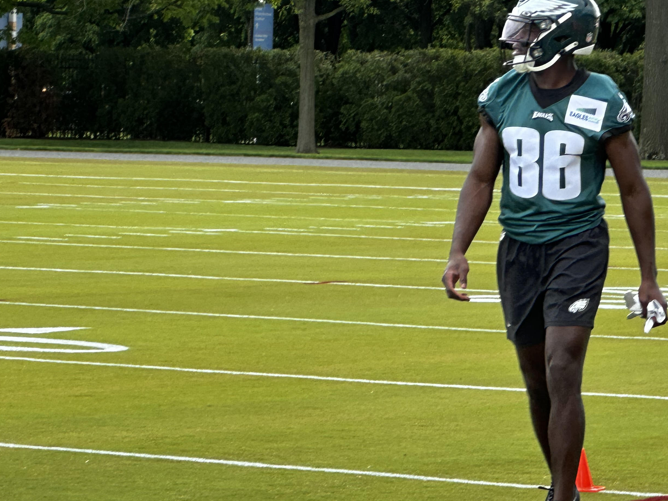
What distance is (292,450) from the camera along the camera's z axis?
8.91 metres

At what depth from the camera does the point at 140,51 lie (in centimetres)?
5733

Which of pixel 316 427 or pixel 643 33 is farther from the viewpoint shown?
pixel 643 33

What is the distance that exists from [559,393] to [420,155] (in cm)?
4246

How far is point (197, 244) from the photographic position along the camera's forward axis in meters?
21.5

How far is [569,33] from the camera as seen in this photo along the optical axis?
23.1ft

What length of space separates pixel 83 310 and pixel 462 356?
12.5 ft

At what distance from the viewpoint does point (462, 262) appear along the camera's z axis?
720cm

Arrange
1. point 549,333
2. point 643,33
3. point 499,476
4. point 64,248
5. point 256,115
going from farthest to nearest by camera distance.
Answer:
point 643,33 > point 256,115 > point 64,248 > point 499,476 > point 549,333

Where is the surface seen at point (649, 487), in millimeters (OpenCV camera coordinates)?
(1285, 963, 8031)

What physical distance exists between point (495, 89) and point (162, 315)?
7.75 meters

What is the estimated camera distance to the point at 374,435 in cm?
933

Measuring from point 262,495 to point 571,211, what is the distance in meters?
1.79

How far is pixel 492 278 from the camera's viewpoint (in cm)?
1769

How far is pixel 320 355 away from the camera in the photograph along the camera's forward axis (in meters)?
12.3

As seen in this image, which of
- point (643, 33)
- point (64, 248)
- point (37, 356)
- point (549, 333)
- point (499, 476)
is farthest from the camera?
point (643, 33)

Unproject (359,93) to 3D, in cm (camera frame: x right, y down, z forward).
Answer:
(68, -424, 5346)

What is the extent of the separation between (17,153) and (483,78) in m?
12.0

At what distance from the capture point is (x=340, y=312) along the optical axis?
48.8ft

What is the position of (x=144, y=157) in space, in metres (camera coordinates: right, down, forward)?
(-4.59, -2.26, 48.21)

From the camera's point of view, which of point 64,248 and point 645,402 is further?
point 64,248

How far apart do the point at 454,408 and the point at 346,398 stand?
0.61 metres

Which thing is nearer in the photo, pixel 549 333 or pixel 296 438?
pixel 549 333
